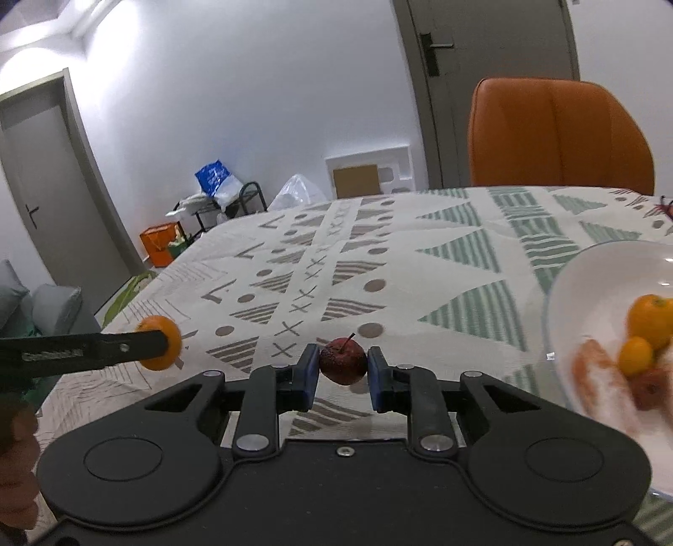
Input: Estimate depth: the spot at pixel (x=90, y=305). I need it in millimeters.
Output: about 1906 mm
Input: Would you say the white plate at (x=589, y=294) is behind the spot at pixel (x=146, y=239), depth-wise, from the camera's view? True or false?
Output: false
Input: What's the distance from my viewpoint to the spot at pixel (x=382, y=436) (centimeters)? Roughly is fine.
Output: about 16 cm
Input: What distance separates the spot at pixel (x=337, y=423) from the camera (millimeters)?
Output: about 168 mm
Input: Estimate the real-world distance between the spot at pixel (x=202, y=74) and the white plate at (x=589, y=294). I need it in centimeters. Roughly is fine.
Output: about 205 cm
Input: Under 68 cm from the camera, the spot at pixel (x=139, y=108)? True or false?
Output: false
